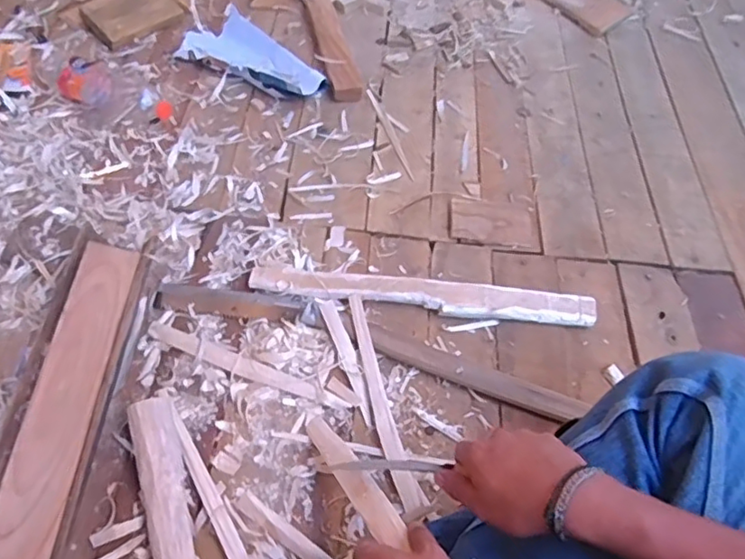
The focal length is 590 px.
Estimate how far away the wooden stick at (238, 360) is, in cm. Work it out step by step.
Endpoints: (149, 326), (328, 403)
Actual size ≈ 22.7 cm
Apparent size = √((328 − 149)² + (403 − 326)²) = 195 px
Depth = focal length × actual size / apparent size = 590 × 22.7 / 195 = 68.7 cm
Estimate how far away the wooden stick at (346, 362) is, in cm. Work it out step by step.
Endpoints: (321, 299), (370, 425)
Actual size ≈ 16.2 cm
Apparent size = √((370 − 321)² + (425 − 299)²) = 135 px
Depth = focal length × actual size / apparent size = 590 × 16.2 / 135 = 70.8 cm
